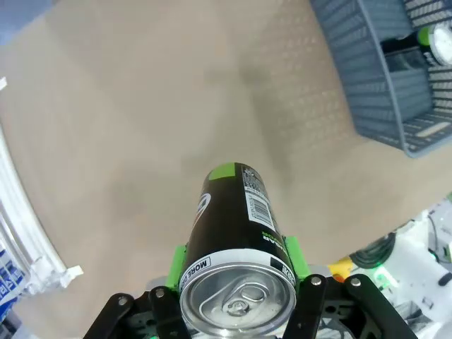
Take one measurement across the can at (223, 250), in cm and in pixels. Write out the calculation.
Physical span ≈ 5.0 cm
Endpoints: (186, 250), (286, 250)
Span in the image = 286 - 186 = 100 px
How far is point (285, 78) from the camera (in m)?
0.337
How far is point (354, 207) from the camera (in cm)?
39.1
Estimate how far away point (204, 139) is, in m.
0.348
